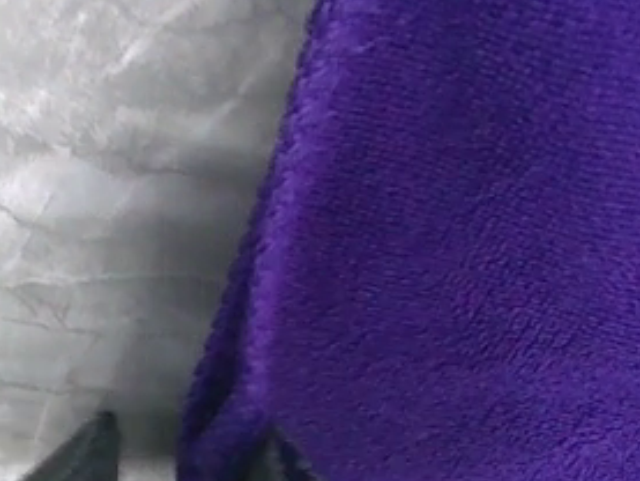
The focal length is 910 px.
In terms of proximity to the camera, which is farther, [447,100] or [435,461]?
[435,461]

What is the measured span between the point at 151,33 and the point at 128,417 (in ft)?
0.21

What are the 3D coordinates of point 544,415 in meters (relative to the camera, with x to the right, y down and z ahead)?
(0.036, 0.028, 0.147)

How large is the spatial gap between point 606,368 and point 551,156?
0.04 meters

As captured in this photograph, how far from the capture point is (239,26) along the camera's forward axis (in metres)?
0.11

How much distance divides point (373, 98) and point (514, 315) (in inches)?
1.64

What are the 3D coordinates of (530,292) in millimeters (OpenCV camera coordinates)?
(30, 8, 134)

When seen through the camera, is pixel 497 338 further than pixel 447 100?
Yes

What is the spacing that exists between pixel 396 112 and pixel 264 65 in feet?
0.06

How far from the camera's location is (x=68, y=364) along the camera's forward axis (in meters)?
0.14

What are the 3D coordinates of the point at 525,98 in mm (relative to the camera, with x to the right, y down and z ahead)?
(25, -17, 118)

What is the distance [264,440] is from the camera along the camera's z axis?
131 millimetres

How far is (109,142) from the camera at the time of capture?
0.12 meters

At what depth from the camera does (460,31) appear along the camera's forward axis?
112 mm

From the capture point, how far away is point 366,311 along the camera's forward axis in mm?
132

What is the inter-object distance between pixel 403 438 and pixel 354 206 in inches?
1.73

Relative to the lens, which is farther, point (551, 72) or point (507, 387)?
point (507, 387)

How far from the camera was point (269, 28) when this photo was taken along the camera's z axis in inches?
4.40

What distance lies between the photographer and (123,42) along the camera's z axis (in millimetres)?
110

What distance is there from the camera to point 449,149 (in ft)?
0.40
